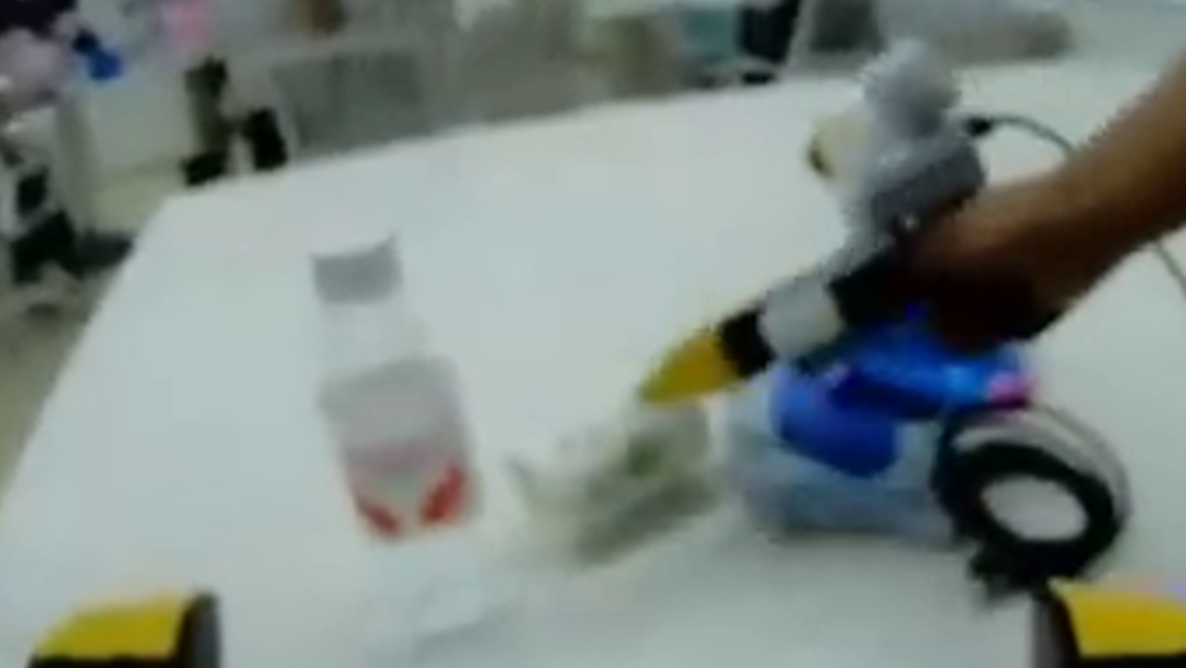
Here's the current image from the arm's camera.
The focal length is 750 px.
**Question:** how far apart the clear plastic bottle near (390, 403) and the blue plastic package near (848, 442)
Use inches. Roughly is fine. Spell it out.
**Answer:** ten inches

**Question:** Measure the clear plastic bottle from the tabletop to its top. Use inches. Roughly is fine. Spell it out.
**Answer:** seven inches

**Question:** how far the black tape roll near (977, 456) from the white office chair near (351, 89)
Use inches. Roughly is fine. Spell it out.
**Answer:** sixty-two inches

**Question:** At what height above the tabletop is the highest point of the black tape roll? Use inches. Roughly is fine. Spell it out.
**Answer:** one inch

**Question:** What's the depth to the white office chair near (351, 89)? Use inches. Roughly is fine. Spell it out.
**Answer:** sixty-two inches

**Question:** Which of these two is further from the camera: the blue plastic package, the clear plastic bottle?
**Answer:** the blue plastic package

